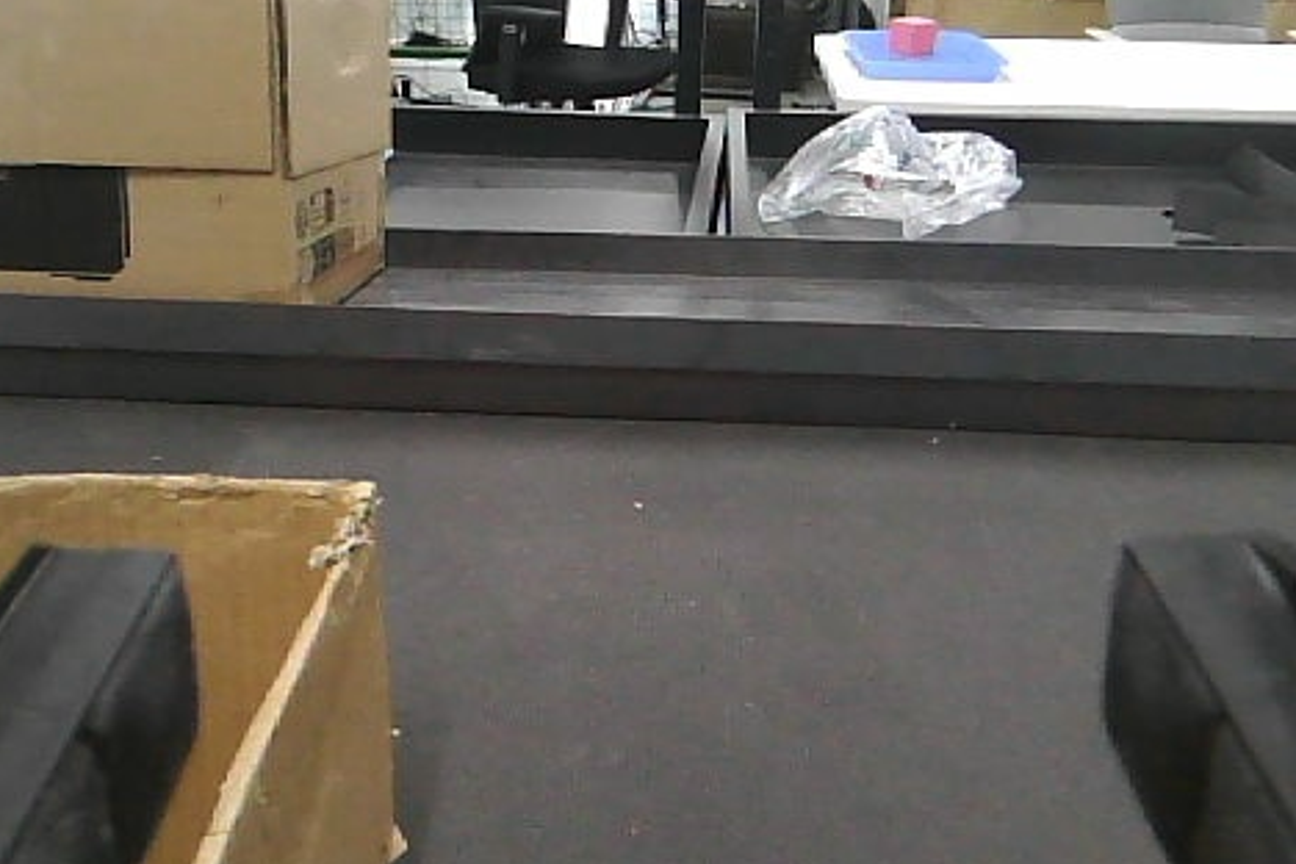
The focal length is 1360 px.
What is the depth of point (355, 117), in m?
1.050
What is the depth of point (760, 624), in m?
0.709
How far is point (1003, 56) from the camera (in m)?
2.315
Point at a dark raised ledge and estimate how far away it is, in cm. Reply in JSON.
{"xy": [857, 336], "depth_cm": 89.3}
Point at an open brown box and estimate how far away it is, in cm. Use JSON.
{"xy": [289, 751], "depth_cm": 35.0}
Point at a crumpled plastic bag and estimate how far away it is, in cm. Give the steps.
Location: (890, 170)
Edge pixels: (785, 164), (1020, 182)
Span in the image = sqrt((1020 - 785)^2 + (182 - 164)^2) = 236 px
Actual span ≈ 26.8 cm
Distance from the camera = focal length * actual span / span in the image = 1360 * 26.8 / 236 = 154.4 cm
